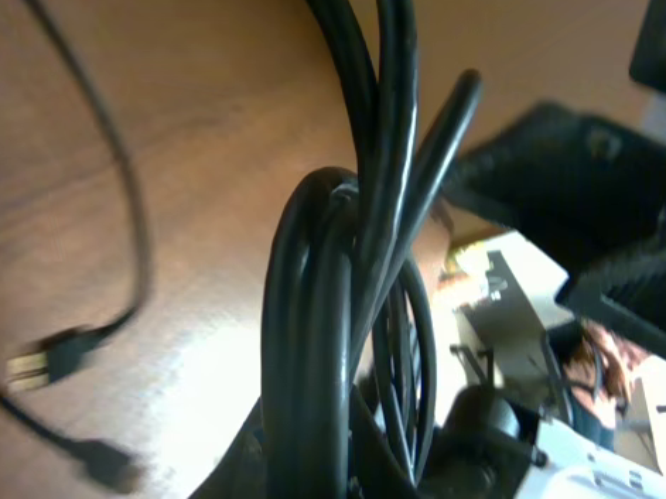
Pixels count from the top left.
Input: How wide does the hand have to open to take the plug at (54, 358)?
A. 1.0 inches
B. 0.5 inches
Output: A.
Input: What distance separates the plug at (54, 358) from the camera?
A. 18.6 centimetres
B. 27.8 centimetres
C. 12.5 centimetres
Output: B.
